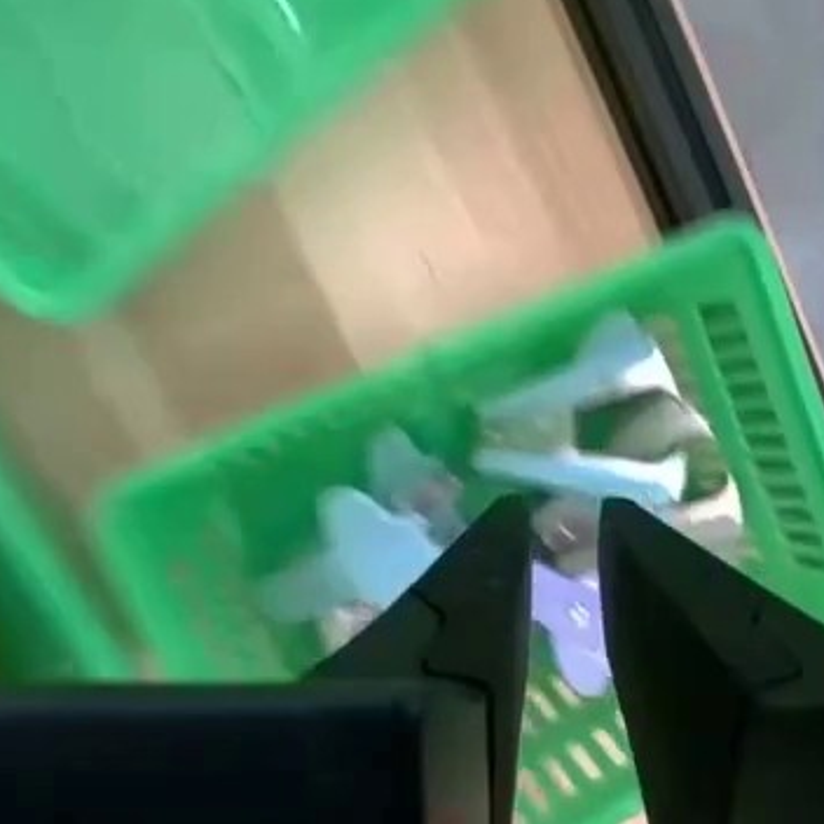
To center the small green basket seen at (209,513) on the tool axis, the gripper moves 3.2 inches to the left and 1.3 inches down.
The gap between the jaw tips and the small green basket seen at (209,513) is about 4.3 inches.
